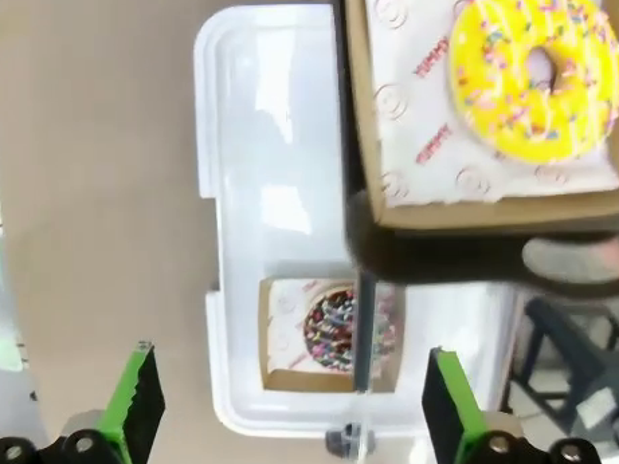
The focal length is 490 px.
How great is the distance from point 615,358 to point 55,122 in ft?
4.54

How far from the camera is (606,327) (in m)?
1.42

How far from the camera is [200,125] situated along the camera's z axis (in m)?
0.43

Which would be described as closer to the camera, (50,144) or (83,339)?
(50,144)

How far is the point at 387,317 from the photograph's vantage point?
0.47 metres

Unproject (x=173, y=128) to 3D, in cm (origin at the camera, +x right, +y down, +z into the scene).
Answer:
(-13.3, -10.4, 46.1)

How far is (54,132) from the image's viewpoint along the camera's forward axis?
1.513ft

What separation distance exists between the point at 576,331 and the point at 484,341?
0.97m

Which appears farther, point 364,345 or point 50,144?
point 50,144

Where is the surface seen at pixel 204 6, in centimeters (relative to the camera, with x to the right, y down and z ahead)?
(-9.8, -22.0, 42.9)

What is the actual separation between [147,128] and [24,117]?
0.15m

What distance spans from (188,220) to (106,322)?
16.3 centimetres

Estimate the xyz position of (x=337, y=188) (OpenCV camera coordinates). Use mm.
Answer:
(28, -42, 470)

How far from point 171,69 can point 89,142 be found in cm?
11.7

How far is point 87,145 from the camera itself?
466 millimetres

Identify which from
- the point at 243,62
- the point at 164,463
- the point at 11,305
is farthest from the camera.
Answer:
the point at 11,305

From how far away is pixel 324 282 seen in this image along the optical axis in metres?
0.48

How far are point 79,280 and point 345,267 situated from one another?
0.30m

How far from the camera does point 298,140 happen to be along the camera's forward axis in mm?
458

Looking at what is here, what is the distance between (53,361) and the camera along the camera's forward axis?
53.6 centimetres

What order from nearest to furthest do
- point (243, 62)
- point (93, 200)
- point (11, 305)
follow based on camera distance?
point (243, 62), point (93, 200), point (11, 305)

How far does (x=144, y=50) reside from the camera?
44.0 cm
